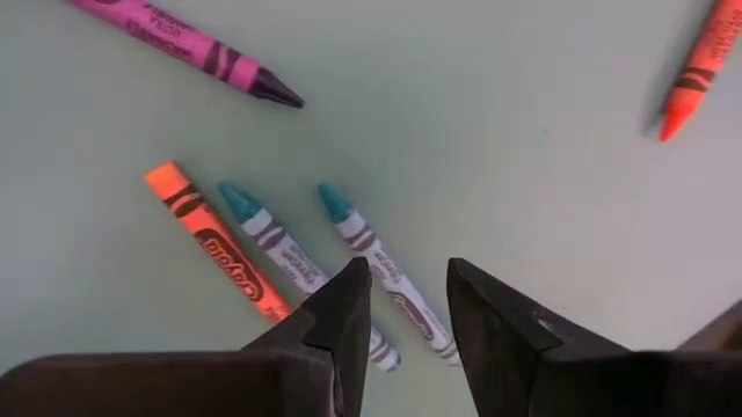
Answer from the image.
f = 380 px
If the robot visits the pale crayon at pixel x=362, y=239 first and then the orange crayon at pixel x=176, y=191, which way does it travel between them, right or left? left
Rotate the picture 90 degrees anticlockwise: which edge, bottom or top, is the orange crayon at pixel x=176, y=191 now closer to? bottom
If y increases upward from the bottom of the image, is the y of the purple crayon at pixel x=176, y=38 minus the y of the pale crayon at pixel x=362, y=239 negative or positive? positive
Which object has less sideways clearance from the picture's right border, the pale crayon at pixel x=362, y=239 or the purple crayon at pixel x=176, y=38? the pale crayon
